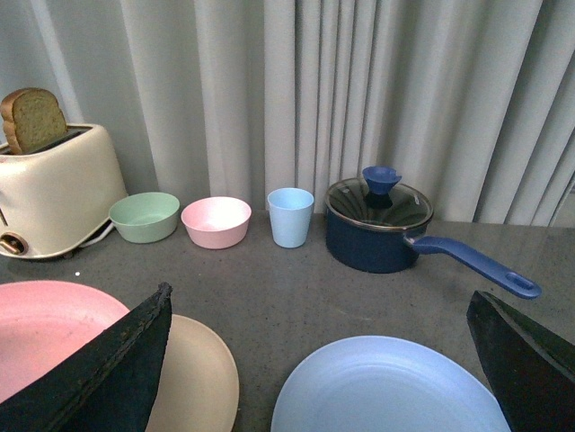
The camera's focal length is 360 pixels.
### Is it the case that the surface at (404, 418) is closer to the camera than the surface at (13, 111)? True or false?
true

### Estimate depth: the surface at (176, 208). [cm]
approx. 65.1 cm

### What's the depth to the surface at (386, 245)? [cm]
approx. 51.8 cm

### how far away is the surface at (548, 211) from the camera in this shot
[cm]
approx. 65.3 cm

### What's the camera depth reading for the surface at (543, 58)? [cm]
approx. 51.9 cm

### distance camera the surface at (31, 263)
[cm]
approx. 55.0 cm

